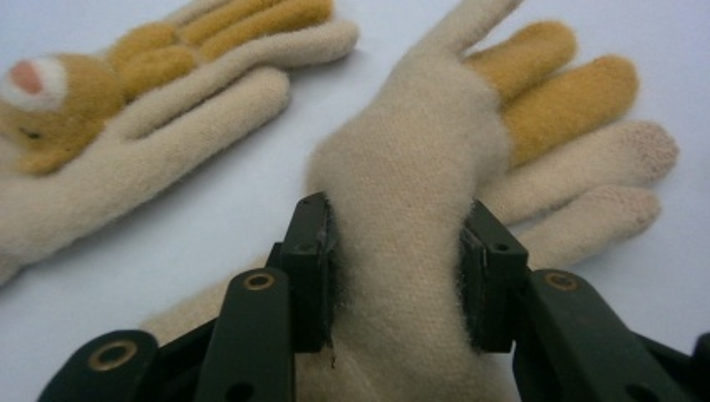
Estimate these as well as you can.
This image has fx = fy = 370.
Of the spot at (563,310) and the spot at (382,47), which one is farther from the camera? Tell me briefly. Answer: The spot at (382,47), by depth.
Depth estimate for the spot at (72,186), please. Report lengths in centimeters. Tell me briefly. Answer: Somewhere near 10.9 cm.
Is the spot at (200,77) further back in the scene than the spot at (483,158)? Answer: Yep.
From this vantage point, how far off is the spot at (183,161)? Report lengths in centimeters. Tell me briefly. Answer: The spot at (183,161) sits about 11.8 cm away.
Depth to the spot at (34,329), please. Report lengths in centimeters. Tell me briefly. Answer: Looks like 10.9 cm.
